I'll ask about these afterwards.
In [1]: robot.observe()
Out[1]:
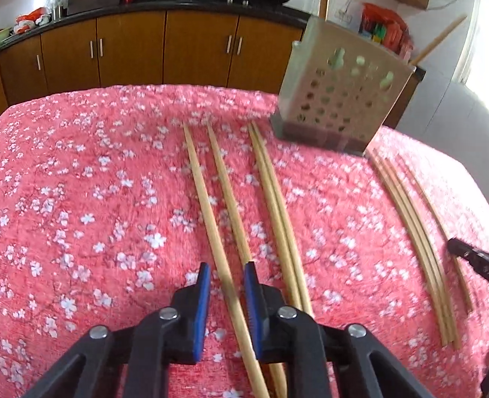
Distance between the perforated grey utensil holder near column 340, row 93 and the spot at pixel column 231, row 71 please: 1154 millimetres.
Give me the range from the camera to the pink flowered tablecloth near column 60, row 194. 140 millimetres.
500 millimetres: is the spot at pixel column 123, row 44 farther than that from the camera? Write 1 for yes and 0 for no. 1
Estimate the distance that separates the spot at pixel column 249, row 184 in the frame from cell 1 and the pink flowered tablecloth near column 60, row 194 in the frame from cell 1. 158 millimetres.
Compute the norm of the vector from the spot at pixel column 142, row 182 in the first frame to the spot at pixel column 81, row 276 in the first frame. 86 millimetres.
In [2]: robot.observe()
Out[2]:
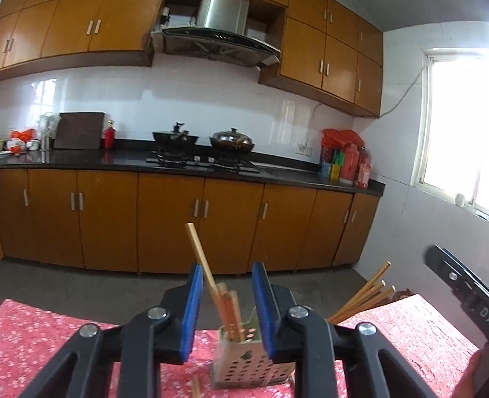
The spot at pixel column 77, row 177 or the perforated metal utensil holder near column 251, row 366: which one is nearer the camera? The perforated metal utensil holder near column 251, row 366.
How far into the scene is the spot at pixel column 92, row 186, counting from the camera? 1072 millimetres.
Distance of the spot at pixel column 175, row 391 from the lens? 238 millimetres.
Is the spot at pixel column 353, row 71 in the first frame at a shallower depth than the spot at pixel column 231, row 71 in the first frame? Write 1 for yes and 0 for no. 1
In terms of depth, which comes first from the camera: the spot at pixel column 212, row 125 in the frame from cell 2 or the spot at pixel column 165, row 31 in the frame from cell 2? The spot at pixel column 165, row 31 in the frame from cell 2.
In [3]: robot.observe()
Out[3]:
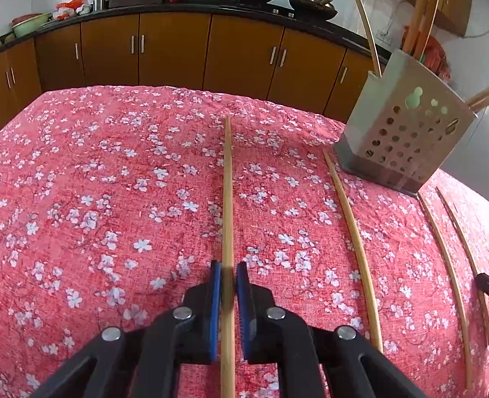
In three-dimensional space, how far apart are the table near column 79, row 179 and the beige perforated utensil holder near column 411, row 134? 304 millimetres.
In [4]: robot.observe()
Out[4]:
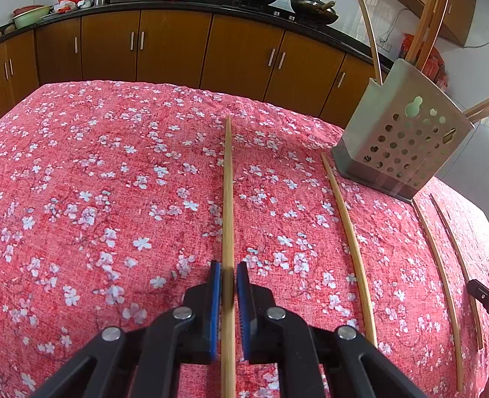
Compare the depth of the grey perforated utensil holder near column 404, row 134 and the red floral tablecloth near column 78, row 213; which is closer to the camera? The red floral tablecloth.
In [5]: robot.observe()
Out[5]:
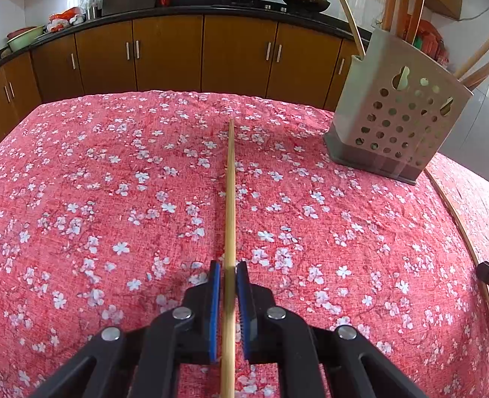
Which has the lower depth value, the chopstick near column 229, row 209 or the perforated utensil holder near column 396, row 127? The chopstick.
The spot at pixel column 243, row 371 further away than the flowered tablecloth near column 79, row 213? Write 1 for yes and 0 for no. 0
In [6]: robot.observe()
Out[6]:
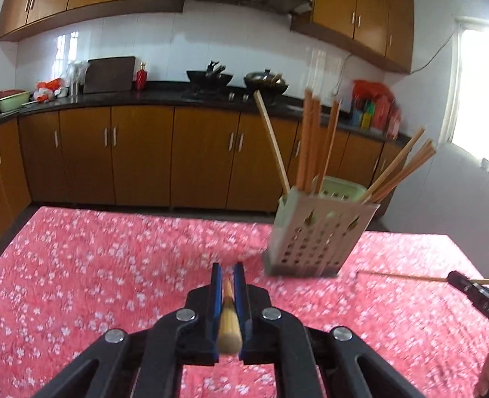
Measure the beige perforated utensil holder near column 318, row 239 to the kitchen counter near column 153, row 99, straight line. 1182 millimetres.
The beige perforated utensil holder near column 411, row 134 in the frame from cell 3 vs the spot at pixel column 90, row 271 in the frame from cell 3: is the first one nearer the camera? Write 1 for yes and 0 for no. 0
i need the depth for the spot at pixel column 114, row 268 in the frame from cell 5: 114 millimetres.
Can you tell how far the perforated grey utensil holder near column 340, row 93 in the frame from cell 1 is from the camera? 206 millimetres.
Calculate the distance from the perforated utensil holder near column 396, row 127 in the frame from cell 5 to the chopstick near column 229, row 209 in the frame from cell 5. 178 millimetres.
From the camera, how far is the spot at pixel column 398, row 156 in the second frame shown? 1622 millimetres.
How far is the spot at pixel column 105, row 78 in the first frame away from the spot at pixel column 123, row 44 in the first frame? 227 millimetres.
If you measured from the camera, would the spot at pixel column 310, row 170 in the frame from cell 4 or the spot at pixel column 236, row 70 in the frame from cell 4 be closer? The spot at pixel column 310, row 170 in the frame from cell 4.
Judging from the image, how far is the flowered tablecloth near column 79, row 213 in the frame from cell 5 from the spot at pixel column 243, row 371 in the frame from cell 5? 148 millimetres.
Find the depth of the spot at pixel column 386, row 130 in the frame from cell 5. 184 millimetres.
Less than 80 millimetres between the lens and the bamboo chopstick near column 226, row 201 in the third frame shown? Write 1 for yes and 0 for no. 0
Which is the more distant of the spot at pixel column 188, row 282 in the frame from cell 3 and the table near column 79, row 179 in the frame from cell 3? The table near column 79, row 179 in the frame from cell 3.
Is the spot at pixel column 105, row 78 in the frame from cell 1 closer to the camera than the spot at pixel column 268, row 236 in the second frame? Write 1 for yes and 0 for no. 1
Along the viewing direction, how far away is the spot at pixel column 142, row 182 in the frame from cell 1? 166 millimetres.
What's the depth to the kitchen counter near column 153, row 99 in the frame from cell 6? 1119 millimetres.
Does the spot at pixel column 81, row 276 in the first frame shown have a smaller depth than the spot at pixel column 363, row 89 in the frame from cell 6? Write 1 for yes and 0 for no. 1
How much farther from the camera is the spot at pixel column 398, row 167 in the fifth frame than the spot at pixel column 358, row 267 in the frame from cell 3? 64 millimetres.
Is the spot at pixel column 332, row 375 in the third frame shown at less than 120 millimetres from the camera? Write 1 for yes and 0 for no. 1
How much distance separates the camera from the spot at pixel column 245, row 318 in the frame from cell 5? 75 millimetres.
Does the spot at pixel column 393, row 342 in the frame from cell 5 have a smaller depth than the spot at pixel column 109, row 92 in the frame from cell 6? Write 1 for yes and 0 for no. 1
